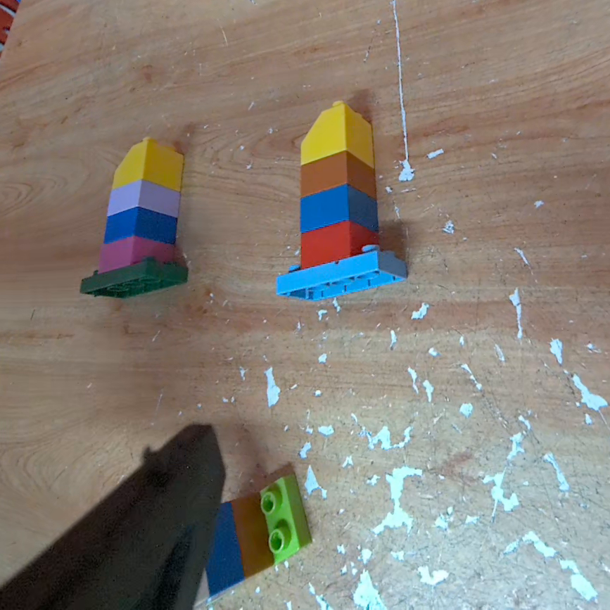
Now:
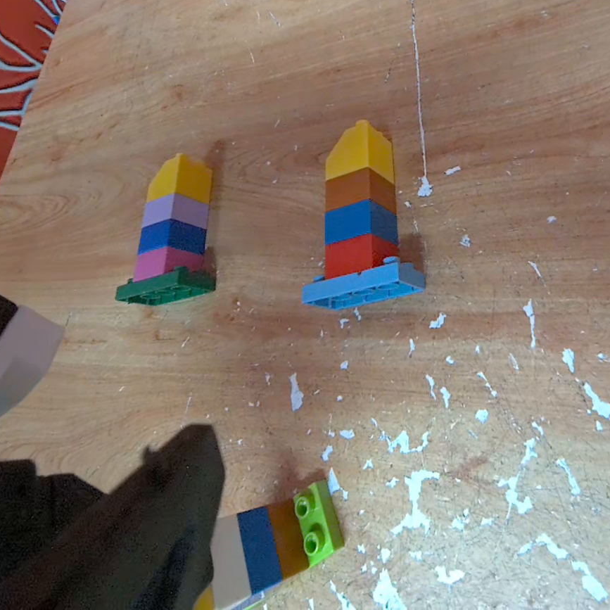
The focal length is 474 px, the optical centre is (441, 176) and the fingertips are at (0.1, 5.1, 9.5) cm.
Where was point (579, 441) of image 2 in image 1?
[567, 435]
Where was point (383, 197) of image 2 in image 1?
[362, 182]
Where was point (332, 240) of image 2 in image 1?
[308, 228]
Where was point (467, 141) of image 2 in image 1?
[450, 122]
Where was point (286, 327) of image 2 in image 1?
[262, 319]
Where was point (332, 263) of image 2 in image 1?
[308, 252]
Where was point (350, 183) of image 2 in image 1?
[327, 168]
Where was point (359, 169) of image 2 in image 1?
[337, 152]
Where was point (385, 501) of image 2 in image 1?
[366, 499]
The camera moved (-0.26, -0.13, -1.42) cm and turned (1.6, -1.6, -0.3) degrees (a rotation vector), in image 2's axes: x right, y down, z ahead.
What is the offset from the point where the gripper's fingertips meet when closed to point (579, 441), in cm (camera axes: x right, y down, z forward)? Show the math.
In image 1: (567, 435)
Lens distortion: small, but non-square pixels can throw off triangulation
Depth by eye ≈ 21.9 cm
Right of the camera ≈ 6.4 cm
Down from the camera ≈ 11.4 cm
From the fingertips = (right, down, depth) − fingertips = (6.4, 11.4, 21.9) − (0.1, 5.1, 9.5) = (6.3, 6.3, 12.4) cm
Between the fingers? no
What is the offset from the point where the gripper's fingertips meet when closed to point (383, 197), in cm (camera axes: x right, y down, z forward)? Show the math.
In image 1: (362, 182)
Lens distortion: small
Corrected for the turn = (362, 182) rotated by (-1.6, 1.6, 0.3) degrees = (375, 195)
Shift in x = 375 − 383 = -8 px, too small to triangulate
Depth by eye ≈ 29.4 cm
Right of the camera = (x − centre x) × depth / focal length = (383 − 441) × 29.4 / 474 = -3.6 cm
Down from the camera = (y − centre y) × depth / focal length = (197 − 176) × 29.4 / 474 = 1.3 cm
From the fingertips = (right, down, depth) − fingertips = (-3.6, 1.3, 29.4) − (0.1, 5.1, 9.5) = (-3.7, -3.8, 19.9) cm
Between the fingers? no
